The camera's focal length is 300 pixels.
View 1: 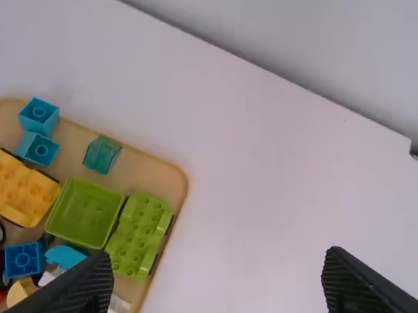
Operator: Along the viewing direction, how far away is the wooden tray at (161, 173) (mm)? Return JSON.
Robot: {"estimate_mm": 394}
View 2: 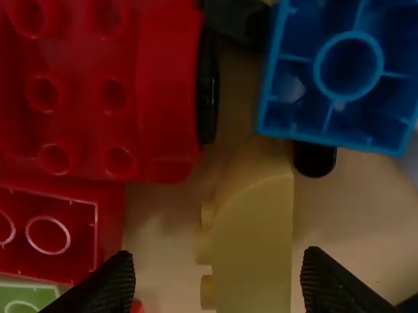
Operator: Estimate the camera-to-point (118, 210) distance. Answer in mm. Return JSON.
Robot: {"estimate_mm": 92}
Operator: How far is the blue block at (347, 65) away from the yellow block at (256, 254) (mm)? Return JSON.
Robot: {"estimate_mm": 52}
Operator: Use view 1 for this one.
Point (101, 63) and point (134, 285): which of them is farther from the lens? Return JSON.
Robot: {"estimate": "point (101, 63)"}
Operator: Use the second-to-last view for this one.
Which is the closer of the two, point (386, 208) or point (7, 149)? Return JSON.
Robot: {"estimate": "point (7, 149)"}
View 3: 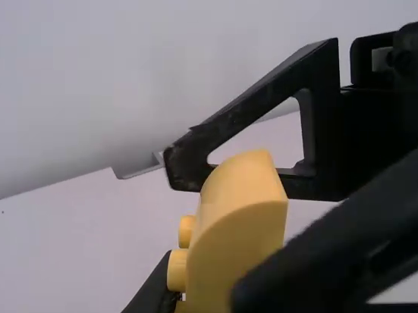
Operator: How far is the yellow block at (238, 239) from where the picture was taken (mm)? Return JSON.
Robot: {"estimate_mm": 61}
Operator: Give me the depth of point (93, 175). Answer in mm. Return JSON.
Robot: {"estimate_mm": 383}
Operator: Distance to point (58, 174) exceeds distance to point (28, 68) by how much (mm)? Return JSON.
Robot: {"estimate_mm": 86}
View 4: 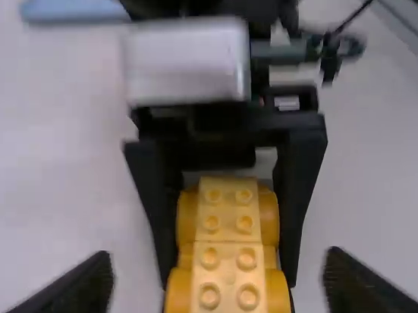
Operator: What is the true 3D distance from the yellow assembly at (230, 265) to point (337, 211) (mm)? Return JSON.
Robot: {"estimate_mm": 100}
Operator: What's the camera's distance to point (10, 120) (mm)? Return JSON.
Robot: {"estimate_mm": 263}
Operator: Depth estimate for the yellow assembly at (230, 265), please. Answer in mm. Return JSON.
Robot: {"estimate_mm": 134}
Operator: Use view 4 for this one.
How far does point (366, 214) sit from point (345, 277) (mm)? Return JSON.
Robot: {"estimate_mm": 137}
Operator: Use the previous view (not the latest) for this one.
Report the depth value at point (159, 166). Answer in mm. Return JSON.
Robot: {"estimate_mm": 402}
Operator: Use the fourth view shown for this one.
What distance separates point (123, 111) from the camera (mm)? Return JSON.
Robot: {"estimate_mm": 269}
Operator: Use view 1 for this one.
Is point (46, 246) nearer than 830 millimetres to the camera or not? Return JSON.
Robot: {"estimate": true}
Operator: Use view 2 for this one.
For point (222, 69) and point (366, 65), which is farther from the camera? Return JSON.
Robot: {"estimate": "point (222, 69)"}
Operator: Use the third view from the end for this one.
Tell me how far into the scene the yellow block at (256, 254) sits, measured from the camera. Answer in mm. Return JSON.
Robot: {"estimate_mm": 77}
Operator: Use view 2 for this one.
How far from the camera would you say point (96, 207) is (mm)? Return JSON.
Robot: {"estimate_mm": 78}
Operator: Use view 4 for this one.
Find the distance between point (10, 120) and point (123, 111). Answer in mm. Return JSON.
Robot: {"estimate_mm": 98}
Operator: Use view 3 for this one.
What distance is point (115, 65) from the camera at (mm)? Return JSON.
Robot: {"estimate_mm": 342}
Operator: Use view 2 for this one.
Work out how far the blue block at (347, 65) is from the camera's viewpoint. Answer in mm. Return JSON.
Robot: {"estimate_mm": 69}
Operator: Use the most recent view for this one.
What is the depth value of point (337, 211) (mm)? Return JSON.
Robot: {"estimate_mm": 197}
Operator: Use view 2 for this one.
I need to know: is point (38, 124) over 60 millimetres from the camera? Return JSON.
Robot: {"estimate": true}
